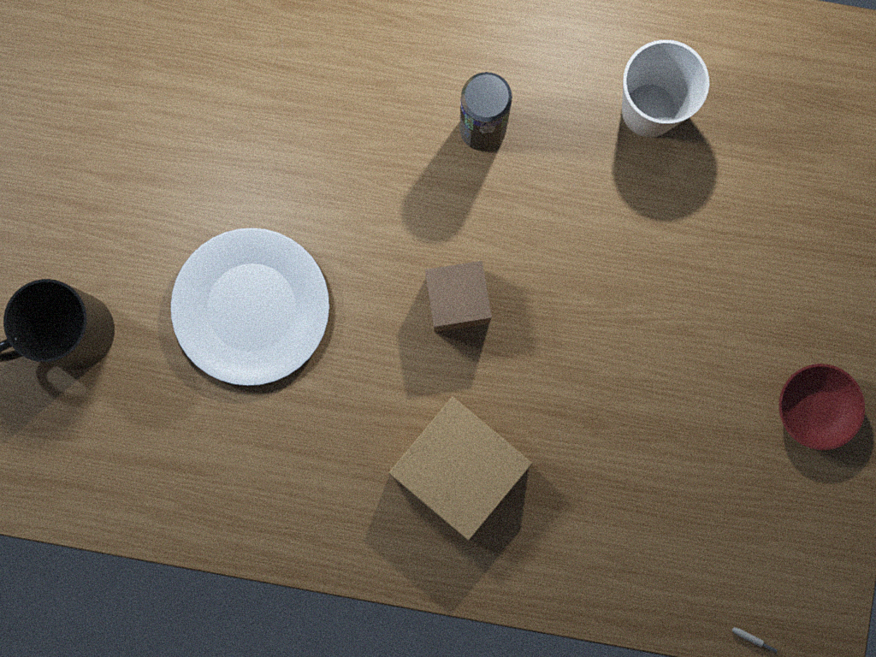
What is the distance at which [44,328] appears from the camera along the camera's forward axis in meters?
1.436

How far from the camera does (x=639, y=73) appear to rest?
1.418 metres

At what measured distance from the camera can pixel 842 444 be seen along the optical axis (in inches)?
54.99

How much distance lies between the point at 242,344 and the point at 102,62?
0.363 meters

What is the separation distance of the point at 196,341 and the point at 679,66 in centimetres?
60.9

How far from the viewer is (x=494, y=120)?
1329 millimetres

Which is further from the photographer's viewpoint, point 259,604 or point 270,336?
point 259,604

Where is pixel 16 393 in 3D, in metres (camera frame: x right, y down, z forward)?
(-0.469, 0.073, 1.433)

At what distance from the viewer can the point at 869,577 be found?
4.621 ft

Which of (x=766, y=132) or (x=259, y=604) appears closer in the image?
(x=766, y=132)

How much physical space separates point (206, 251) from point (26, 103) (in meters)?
0.273

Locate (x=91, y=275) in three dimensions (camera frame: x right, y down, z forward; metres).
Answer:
(-0.389, -0.060, 1.446)

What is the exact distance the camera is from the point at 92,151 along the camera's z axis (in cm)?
146.0

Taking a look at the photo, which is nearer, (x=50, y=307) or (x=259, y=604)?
(x=50, y=307)

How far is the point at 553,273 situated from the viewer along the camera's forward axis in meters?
1.444

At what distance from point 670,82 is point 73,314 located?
0.715m

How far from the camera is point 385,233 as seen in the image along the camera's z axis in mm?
1449
